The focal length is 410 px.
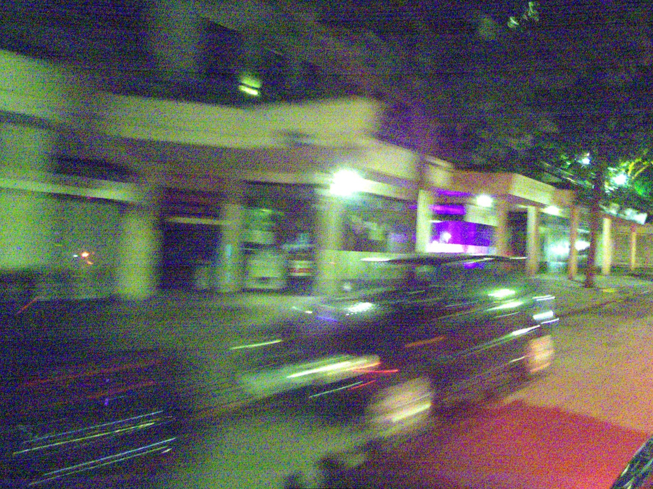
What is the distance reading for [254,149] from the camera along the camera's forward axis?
6877 mm

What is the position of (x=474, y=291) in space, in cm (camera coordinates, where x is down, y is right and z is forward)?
(58, 187, 508)

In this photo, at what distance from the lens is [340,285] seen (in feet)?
15.1

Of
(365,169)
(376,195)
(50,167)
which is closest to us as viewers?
(50,167)

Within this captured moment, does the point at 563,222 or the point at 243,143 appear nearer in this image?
the point at 243,143

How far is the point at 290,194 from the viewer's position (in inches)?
399

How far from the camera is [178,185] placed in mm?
9967

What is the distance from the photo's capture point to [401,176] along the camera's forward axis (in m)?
8.73

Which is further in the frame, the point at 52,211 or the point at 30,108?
the point at 52,211

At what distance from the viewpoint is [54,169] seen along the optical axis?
665 centimetres

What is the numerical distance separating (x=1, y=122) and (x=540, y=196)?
43.6 feet

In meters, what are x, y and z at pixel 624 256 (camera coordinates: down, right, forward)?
(0.76, 19.66, 26.36)

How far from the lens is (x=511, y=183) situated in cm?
1167

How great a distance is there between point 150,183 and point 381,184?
5805mm

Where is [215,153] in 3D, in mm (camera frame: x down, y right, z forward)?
(-1586, -2007, 7368)

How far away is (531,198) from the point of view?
1269 cm

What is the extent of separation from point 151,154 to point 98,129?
67.2 inches

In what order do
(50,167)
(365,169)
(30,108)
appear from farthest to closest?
(365,169)
(50,167)
(30,108)

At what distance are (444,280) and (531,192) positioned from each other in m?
10.2

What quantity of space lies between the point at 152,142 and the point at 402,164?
484cm

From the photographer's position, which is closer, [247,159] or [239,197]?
[247,159]

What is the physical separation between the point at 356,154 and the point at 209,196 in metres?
5.33

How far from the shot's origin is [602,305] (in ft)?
32.8
